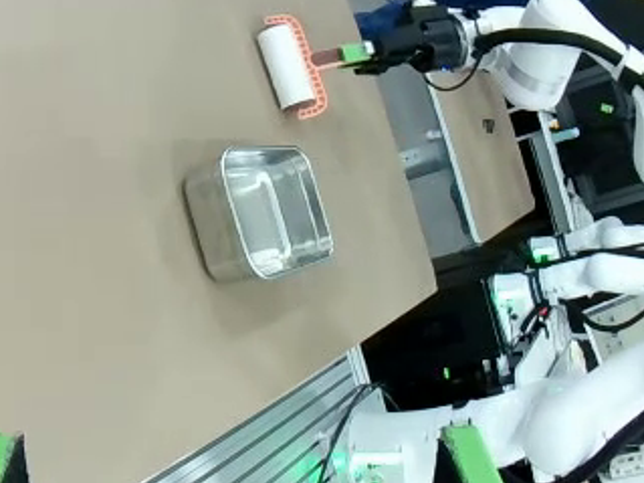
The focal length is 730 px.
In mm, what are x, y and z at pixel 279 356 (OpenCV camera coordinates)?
(-42, 118, 750)

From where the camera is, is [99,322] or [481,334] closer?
[99,322]

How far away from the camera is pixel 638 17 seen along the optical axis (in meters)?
4.30

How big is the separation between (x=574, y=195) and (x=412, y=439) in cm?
388.1

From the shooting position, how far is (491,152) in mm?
2482

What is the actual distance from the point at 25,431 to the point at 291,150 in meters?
0.42

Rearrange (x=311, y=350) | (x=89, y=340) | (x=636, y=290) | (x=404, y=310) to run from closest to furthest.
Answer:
1. (x=89, y=340)
2. (x=311, y=350)
3. (x=404, y=310)
4. (x=636, y=290)

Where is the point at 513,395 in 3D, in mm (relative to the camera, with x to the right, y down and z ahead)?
(299, 233, 1091)

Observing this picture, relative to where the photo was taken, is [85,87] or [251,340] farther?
[251,340]

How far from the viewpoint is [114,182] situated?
0.59 metres

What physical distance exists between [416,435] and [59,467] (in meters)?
0.72

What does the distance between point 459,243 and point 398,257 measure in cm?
115.8

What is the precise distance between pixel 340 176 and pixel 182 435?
1.682 ft

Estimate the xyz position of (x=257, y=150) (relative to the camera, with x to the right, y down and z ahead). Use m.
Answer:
(-0.062, -0.088, 0.708)

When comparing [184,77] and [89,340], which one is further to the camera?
[184,77]

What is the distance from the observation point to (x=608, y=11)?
4.40m

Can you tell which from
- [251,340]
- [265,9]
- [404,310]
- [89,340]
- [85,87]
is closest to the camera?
[89,340]

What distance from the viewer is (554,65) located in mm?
967

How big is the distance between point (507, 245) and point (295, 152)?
1.83 metres

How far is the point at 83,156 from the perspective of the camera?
1.866ft

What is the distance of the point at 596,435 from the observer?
0.95 meters

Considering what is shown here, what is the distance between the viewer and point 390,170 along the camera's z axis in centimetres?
120.5

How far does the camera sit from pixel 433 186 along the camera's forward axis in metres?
2.23
